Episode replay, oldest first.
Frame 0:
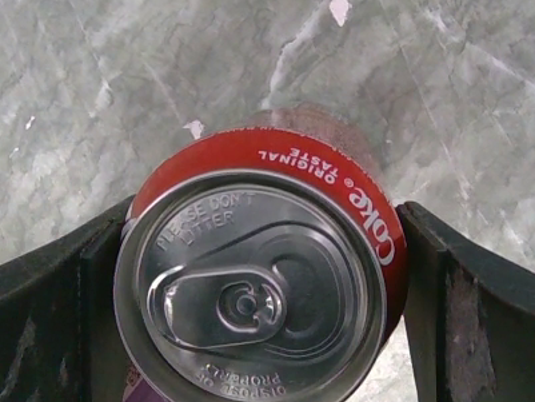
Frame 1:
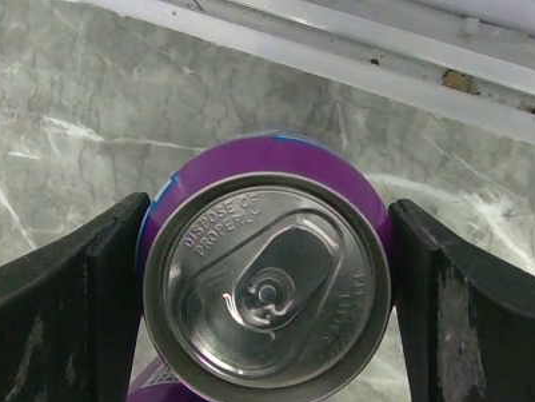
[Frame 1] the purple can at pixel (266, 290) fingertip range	36 mm
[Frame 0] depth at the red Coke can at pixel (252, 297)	109 mm
